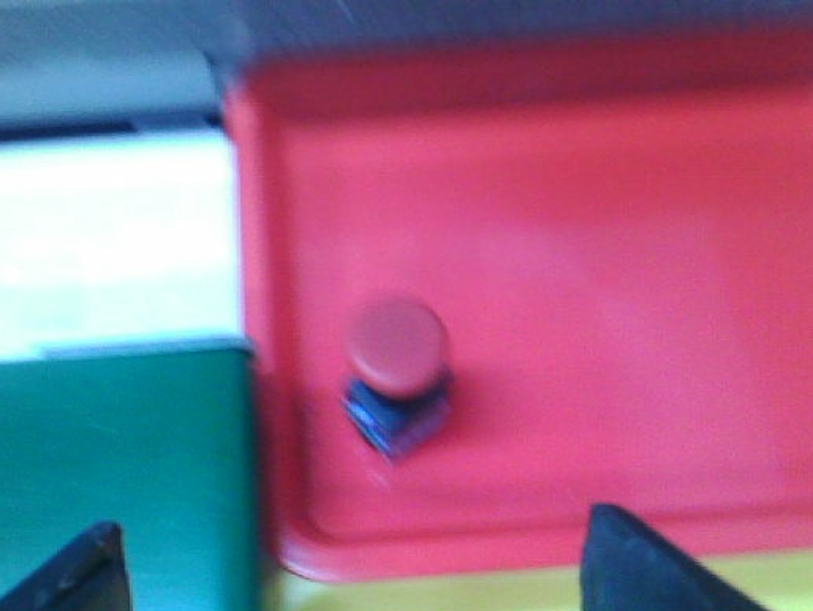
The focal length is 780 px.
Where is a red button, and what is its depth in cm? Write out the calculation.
Pixel: (396, 347)
Edge pixels: (397, 298), (397, 398)
Size in the image = 398 - 298 = 100 px
True size: about 3.7 cm
Depth = focal length * true size / size in the image = 780 * 3.7 / 100 = 28.9 cm
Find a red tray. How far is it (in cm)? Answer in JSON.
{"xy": [622, 217], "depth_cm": 38.7}
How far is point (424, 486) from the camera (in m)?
0.335
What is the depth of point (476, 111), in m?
0.407
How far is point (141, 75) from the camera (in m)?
0.377
